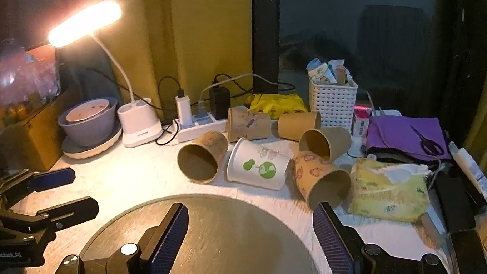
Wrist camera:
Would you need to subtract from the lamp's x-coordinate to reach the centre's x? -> no
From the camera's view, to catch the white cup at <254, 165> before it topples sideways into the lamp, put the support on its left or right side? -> left
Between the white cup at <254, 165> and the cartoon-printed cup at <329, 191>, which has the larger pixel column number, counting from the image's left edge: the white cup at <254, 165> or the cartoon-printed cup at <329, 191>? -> the cartoon-printed cup
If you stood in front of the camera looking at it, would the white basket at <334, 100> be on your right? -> no
